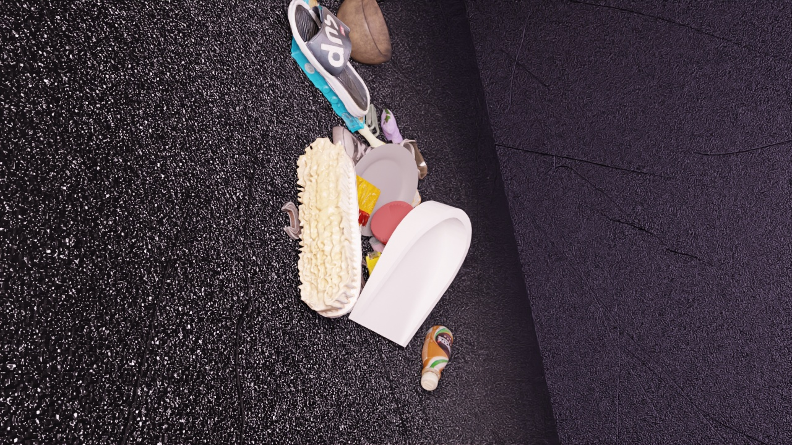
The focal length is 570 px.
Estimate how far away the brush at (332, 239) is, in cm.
82.1
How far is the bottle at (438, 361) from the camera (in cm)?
118.5
